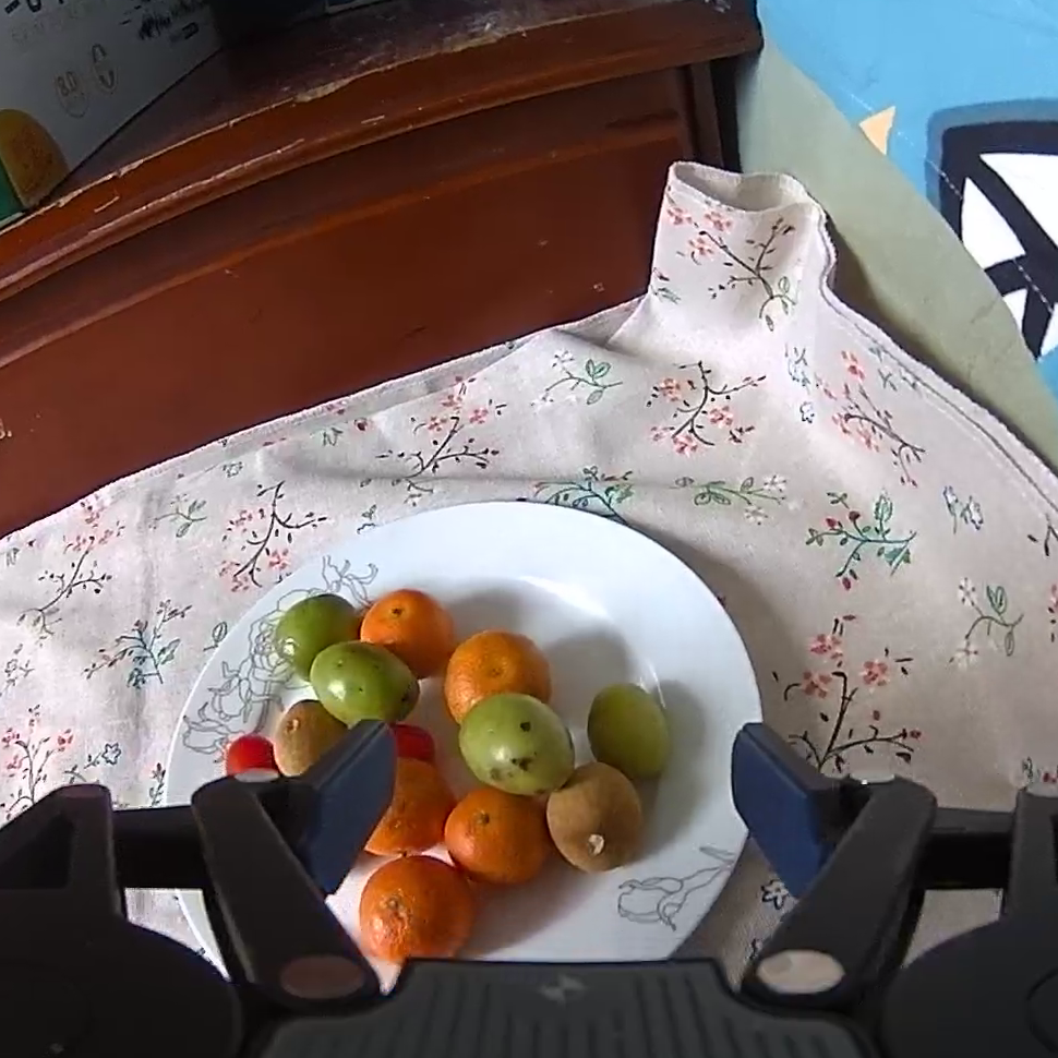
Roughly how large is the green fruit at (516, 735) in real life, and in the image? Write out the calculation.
Real size: about 2.7 cm
Edges: (516, 694), (516, 793)
Size in the image = 793 - 694 = 99 px
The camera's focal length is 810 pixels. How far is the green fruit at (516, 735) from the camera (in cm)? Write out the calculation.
Distance = focal length * real size / size in the image = 810 * 2.7 / 99 = 22.1 cm
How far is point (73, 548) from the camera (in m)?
0.374
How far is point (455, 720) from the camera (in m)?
0.253
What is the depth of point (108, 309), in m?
0.321
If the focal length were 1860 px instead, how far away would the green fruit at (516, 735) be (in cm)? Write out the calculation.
Distance = focal length * real size / size in the image = 1860 * 2.7 / 99 = 50.7 cm
